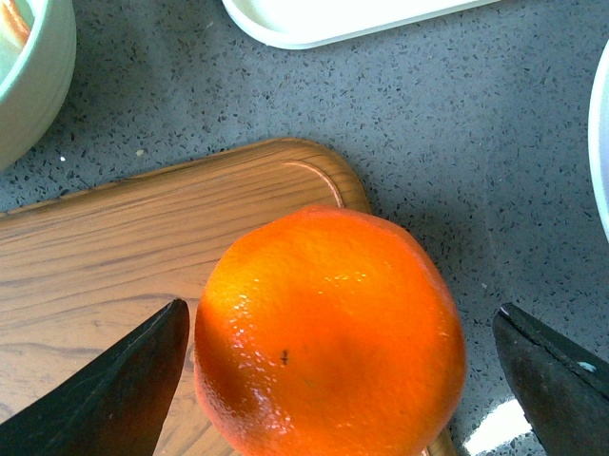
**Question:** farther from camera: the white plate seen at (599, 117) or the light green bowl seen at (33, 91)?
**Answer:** Looks like the white plate.

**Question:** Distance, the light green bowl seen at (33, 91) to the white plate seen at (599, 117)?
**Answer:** That's roughly 7.8 inches.

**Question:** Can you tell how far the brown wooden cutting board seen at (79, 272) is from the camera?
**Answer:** 5.7 inches.

